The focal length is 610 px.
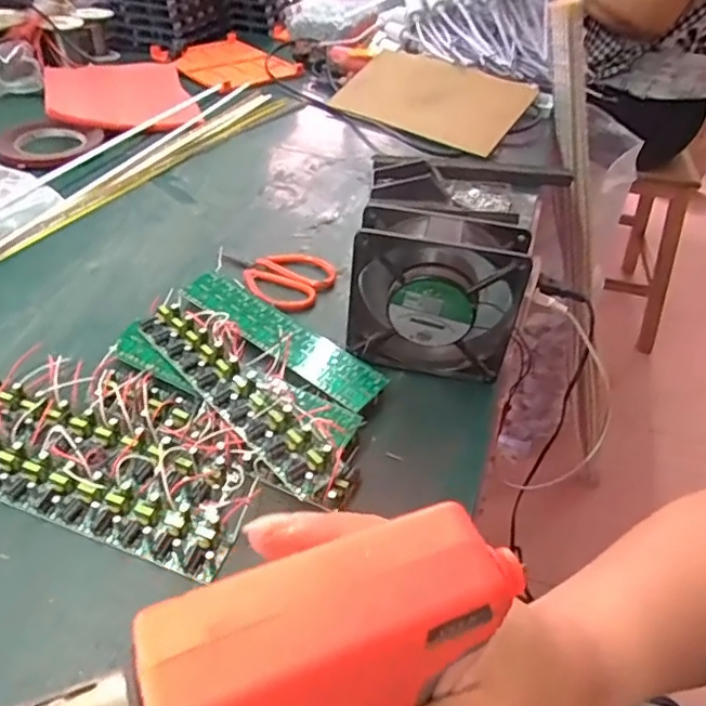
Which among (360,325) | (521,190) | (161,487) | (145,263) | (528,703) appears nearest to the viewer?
(528,703)

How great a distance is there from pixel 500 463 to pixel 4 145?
1.080 m

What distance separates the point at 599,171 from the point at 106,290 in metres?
0.824

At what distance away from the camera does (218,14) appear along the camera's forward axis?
109.6 centimetres

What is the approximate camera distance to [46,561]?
354 mm

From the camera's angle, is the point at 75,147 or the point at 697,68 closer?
the point at 75,147

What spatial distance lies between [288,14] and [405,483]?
3.362 ft

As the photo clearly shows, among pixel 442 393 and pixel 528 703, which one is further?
pixel 442 393

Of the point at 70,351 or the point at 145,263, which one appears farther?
the point at 145,263

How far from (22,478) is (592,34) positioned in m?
1.266

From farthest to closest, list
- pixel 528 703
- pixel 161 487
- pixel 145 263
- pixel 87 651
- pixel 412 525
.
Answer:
pixel 145 263 > pixel 161 487 > pixel 87 651 > pixel 528 703 > pixel 412 525

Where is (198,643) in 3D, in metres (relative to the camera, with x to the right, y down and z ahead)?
(-0.031, 0.059, 0.125)

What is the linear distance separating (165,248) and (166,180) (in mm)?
142

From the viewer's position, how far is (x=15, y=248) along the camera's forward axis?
1.915 ft

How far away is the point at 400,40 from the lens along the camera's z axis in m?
1.012

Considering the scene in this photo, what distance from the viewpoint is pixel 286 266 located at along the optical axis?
575mm

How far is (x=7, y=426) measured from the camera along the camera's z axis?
0.411 meters

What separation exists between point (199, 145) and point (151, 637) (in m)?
0.726

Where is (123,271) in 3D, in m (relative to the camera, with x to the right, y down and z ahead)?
(-0.213, -0.076, 0.570)

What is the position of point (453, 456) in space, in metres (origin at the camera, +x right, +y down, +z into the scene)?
(0.070, 0.072, 0.429)

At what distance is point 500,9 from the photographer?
92.0cm

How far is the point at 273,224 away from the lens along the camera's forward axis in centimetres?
64.2

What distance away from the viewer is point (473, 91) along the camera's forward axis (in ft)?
2.829
